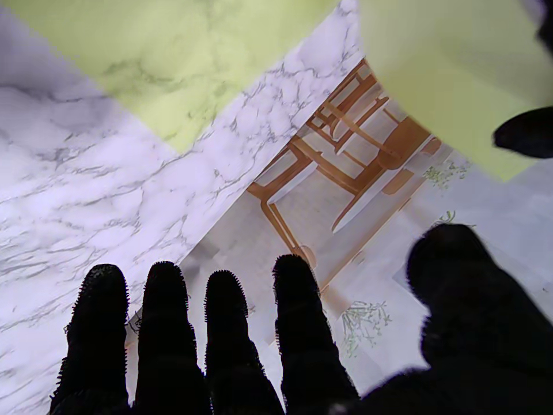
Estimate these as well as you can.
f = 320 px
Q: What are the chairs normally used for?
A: Chairs are normally used for sitting on.
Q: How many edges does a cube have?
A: A cube has 12 edges.
Q: Measure the straight-line distance from point 94,157 to the flat sheet at pixel 159,63. Roughly is fine. Tell me briefly.
A: Roughly 8 cm in a straight line.
Q: Guess how far the flat sheet at pixel 159,63 is from the lens. Roughly is fine. Answer in a sentence.
A: It's roughly 19 cm from the lens.
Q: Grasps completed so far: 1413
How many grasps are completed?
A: 1413 grasps
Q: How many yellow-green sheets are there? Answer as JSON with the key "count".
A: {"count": 2}
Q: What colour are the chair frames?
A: Orange-brown
